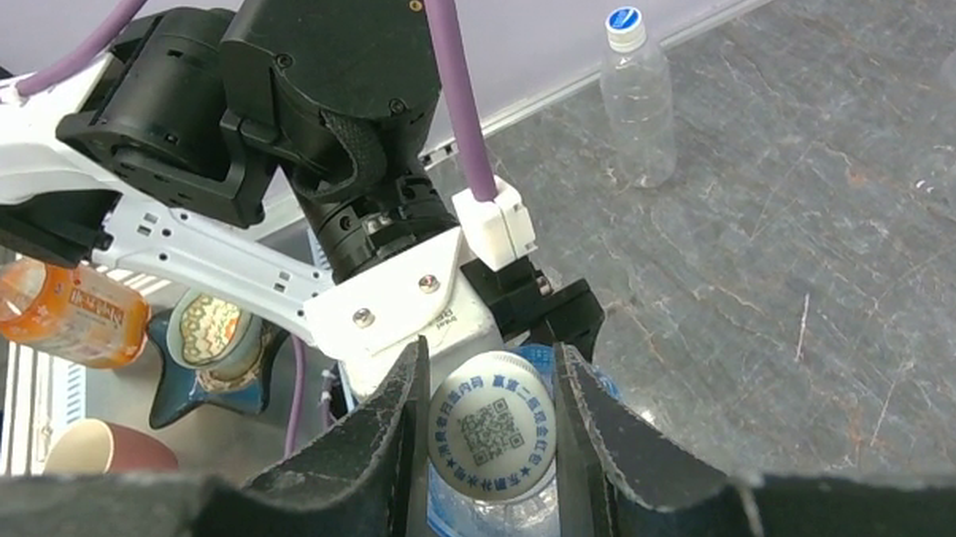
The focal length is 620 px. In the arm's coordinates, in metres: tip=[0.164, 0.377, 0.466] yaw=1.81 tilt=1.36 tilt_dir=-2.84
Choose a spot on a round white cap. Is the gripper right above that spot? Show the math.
Round white cap: at (493, 428)
Going straight down, the gripper lands at: (644, 530)
Offset right in the picture ≈ 0.003 m
Offset up in the picture ≈ -0.020 m, ignoring height (the point only appears above the landing spot because of the viewpoint)
Picture right, in the arm's axes = (cos(yaw), sin(yaw)) = (cos(1.81), sin(1.81)) = (-0.237, 0.972)
Picture up, in the arm's axes = (-sin(yaw), cos(yaw)) = (-0.972, -0.237)
Move = offset right * picture right + offset up * picture up = 0.003 * (-0.237, 0.972) + (-0.020) * (-0.972, -0.237) = (0.019, 0.008) m
New position = tip + move = (0.164, 0.377) + (0.019, 0.008) = (0.183, 0.385) m
Length of the move = sqrt(0.019^2 + 0.008^2) = 0.021 m
Lined up (within 0.02 m)? 0.021 >= 0.02, so no
